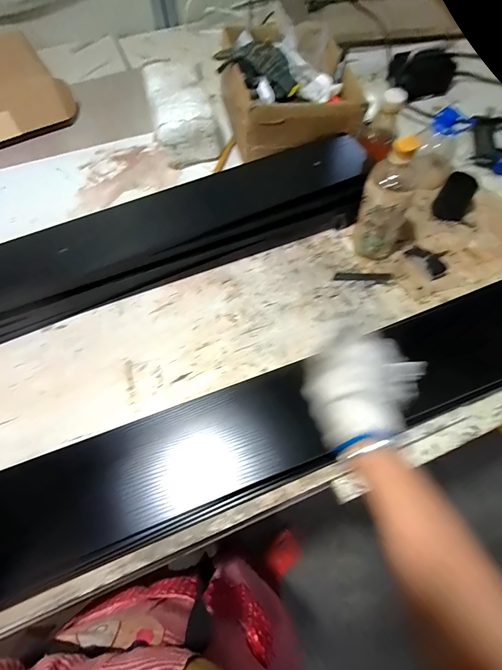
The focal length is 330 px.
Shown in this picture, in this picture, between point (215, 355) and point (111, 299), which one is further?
point (111, 299)

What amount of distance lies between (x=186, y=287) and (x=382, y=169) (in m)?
0.352

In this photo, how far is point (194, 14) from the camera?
98.1 cm

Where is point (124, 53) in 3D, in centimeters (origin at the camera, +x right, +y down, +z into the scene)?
(-39.5, -87.7, 101.4)

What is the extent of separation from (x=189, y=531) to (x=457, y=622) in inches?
10.89

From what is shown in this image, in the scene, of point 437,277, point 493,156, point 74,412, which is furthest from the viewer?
point 493,156

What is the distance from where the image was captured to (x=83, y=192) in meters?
0.688

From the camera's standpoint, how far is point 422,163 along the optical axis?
0.684m

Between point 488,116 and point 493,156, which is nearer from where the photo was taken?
point 493,156

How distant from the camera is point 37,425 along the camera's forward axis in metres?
0.462

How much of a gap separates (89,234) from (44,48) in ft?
3.154

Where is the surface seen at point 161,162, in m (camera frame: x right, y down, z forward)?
(-0.188, -0.363, 0.688)

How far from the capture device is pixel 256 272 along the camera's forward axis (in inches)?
22.66

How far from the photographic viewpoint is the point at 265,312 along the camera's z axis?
53.6 cm

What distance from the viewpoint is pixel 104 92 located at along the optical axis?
910mm

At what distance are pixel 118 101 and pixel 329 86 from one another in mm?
609

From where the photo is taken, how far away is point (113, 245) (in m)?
0.498

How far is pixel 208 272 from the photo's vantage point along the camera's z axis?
58.0 cm

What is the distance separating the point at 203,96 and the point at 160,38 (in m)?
0.627

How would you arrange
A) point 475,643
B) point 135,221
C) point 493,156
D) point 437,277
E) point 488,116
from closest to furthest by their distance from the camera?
point 475,643 < point 135,221 < point 437,277 < point 493,156 < point 488,116

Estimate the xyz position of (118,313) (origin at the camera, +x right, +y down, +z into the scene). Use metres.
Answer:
(-0.221, -0.036, 0.544)

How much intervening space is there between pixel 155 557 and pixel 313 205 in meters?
0.550

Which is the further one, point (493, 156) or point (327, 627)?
point (327, 627)
